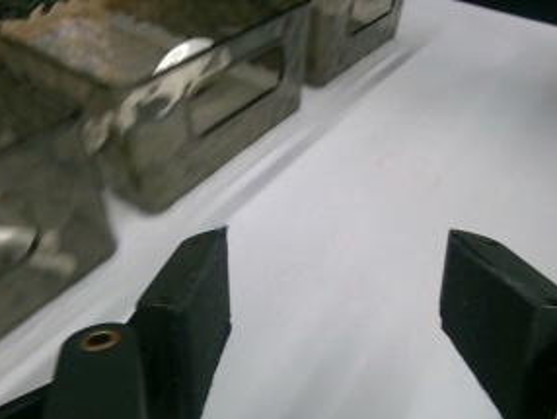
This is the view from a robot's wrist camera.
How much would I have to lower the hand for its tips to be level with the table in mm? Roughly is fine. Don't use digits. Eighty-one millimetres
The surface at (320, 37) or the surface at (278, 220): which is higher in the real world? The surface at (320, 37)
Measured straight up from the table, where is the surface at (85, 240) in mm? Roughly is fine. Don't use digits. Twenty millimetres
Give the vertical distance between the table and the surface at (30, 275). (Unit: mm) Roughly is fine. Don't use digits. Twenty-three millimetres
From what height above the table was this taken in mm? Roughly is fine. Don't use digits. One hundred seventy millimetres
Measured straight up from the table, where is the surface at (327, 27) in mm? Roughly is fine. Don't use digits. Forty-five millimetres
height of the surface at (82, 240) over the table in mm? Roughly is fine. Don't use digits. Twenty-one millimetres
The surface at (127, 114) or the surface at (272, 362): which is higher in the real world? The surface at (127, 114)
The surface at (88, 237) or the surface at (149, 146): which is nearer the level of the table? The surface at (88, 237)
